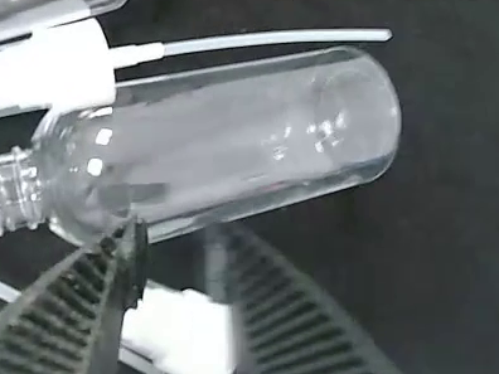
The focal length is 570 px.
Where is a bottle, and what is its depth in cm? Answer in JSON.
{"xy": [197, 149], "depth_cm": 13.8}
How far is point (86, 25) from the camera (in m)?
0.146
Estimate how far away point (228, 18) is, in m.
0.185
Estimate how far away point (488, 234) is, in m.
0.206
